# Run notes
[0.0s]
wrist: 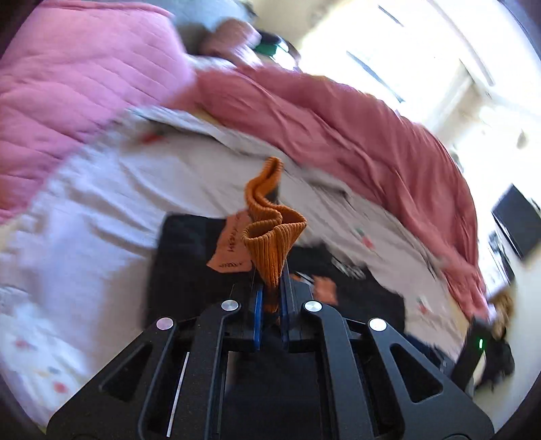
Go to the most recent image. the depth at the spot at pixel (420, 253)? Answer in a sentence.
That's 67.6 cm.
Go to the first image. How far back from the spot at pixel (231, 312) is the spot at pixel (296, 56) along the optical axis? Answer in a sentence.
That's about 165.9 cm.
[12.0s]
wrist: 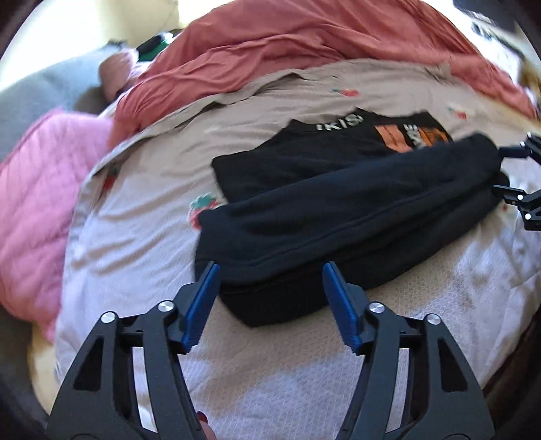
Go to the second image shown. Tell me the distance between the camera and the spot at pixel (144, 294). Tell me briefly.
About 19.9 cm.
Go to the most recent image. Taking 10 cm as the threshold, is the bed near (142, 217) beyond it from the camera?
Yes.
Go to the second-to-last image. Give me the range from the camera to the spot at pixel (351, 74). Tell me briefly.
Roughly 251.4 cm from the viewpoint.
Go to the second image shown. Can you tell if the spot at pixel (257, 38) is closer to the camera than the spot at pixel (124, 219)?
No.
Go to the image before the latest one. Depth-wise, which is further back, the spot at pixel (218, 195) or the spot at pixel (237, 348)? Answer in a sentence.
I'd go with the spot at pixel (218, 195).
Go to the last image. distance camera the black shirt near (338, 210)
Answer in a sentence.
The depth is 16.5 cm.
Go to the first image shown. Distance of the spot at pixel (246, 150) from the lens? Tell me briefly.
Looks like 48.2 cm.
